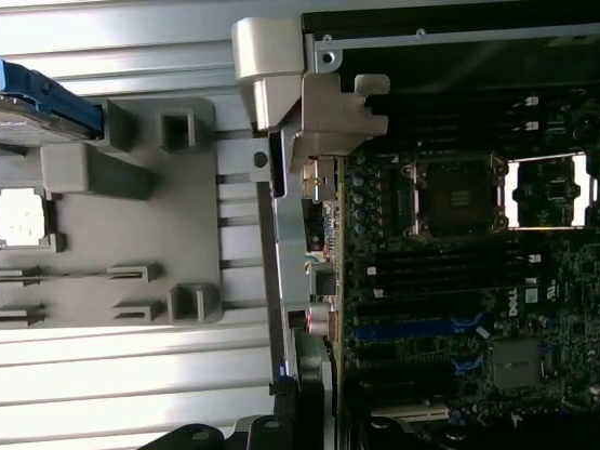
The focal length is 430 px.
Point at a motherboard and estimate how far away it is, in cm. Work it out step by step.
Location: (474, 307)
Edge pixels: (465, 422), (467, 155)
Apparent span = sqrt((467 - 465)^2 + (422 - 155)^2) = 267 px
Physical span ≈ 25.2 cm
Distance = focal length * physical span / apparent span = 430 * 25.2 / 267 = 40.6 cm
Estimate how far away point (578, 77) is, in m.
0.352
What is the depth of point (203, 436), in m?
0.099
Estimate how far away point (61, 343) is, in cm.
41.1
